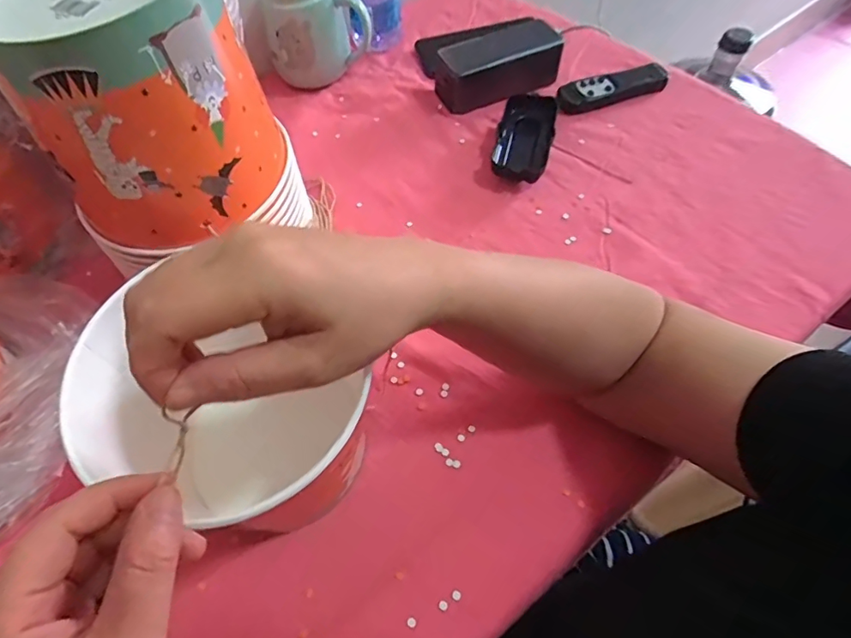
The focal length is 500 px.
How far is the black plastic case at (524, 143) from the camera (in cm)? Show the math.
Edge pixels: (534, 93), (515, 181)
True span parallel to the image plane ≈ 9.0 cm
Apparent span = √((534 − 515)² + (181 − 93)²) = 90 px
Distance from the camera = focal length × true span / apparent span = 500 × 9.0 / 90 = 50.0 cm
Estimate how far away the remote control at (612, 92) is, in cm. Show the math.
Edge pixels: (557, 102), (668, 73)
True span parallel to the image plane ≈ 12.4 cm
Apparent span = √((668 − 557)² + (102 − 73)²) = 115 px
Distance from the camera = focal length × true span / apparent span = 500 × 12.4 / 115 = 53.9 cm
